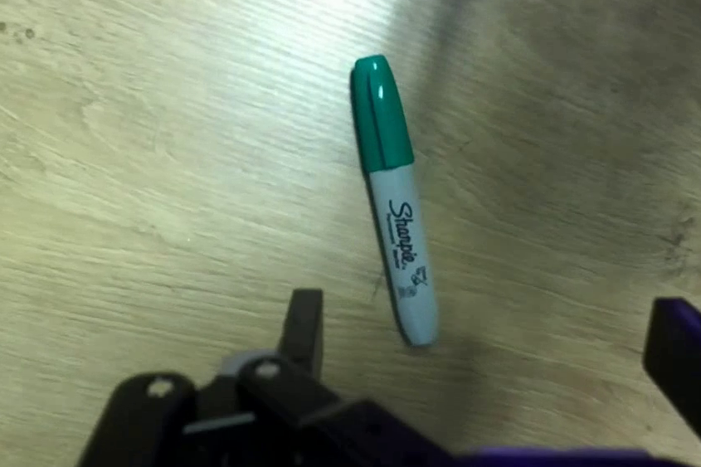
[request] What does the marker located at (x=396, y=200) measure across?
[reply] Edge to edge, the marker located at (x=396, y=200) spans 2.3cm.
[request] Need the marker located at (x=396, y=200)'s length.
[reply] Lengthwise, the marker located at (x=396, y=200) comes in at around 14.1cm.
[request] At what distance from the camera does the lettering located at (x=402, y=234) appear?
[reply] The lettering located at (x=402, y=234) appears at a camera distance of 29.2cm.
